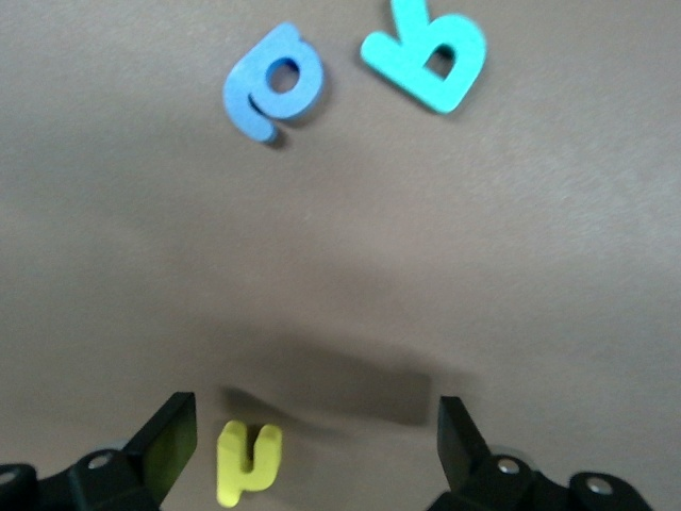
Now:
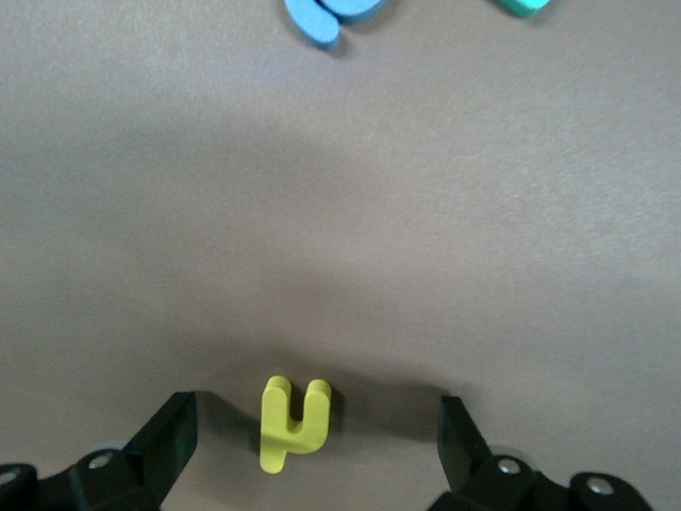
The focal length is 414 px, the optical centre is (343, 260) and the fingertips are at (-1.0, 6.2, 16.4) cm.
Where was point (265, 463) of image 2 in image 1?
[221, 499]
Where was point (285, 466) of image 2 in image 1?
[240, 501]
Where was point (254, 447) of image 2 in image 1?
[215, 482]
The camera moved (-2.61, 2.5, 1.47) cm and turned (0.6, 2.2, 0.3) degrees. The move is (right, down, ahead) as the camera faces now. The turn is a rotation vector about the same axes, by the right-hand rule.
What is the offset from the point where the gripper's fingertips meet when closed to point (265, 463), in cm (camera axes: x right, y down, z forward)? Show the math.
Match in image 1: (221, 499)
Lens distortion: small
Corrected for the turn = (221, 499) rotated by (-0.6, -2.2, -0.3) degrees = (204, 508)
Disparity in x = 204 − 265 = -61 px
Pixels from centre = 204 − 343 = -139 px
Depth = (focal length × move right − pixels from centre × move ahead) ÷ disparity = (414 × (-2.61) − (-139) × 1.47) ÷ (-61) = (-1080.54 − (-204.33)) ÷ (-61) = -876.21 ÷ (-61) = 14.4 cm
Right of the camera = (x − centre x) × depth ÷ focal length = (265 − 343) × 14.4 ÷ 414 = -2.7 cm
Down from the camera = (y − centre y) × depth ÷ focal length = (463 − 260) × 14.4 ÷ 414 = 7.1 cm
From the fingertips = (right, down, depth) − fingertips = (-2.7, 7.1, 14.4) − (-1.0, 6.2, 16.4) = (-1.7, 0.9, -2.0) cm
If I closed now, would that point be between the fingertips? yes
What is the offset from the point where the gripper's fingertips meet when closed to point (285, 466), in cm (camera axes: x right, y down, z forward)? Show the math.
Match in image 1: (240, 501)
Lens distortion: small
Corrected for the turn = (240, 501) rotated by (-0.6, -2.2, -0.3) degrees = (224, 510)
Disparity in x = 224 − 285 = -61 px
Pixels from centre = 224 − 343 = -119 px
Depth = (focal length × move right − pixels from centre × move ahead) ÷ disparity = (414 × (-2.61) − (-119) × 1.47) ÷ (-61) = (-1080.54 − (-174.93)) ÷ (-61) = -905.61 ÷ (-61) = 14.8 cm
Right of the camera = (x − centre x) × depth ÷ focal length = (285 − 343) × 14.8 ÷ 414 = -2.1 cm
Down from the camera = (y − centre y) × depth ÷ focal length = (466 − 260) × 14.8 ÷ 414 = 7.4 cm
From the fingertips = (right, down, depth) − fingertips = (-2.1, 7.4, 14.8) − (-1.0, 6.2, 16.4) = (-1.1, 1.2, -1.6) cm
If I closed now, would that point be between the fingertips? maybe
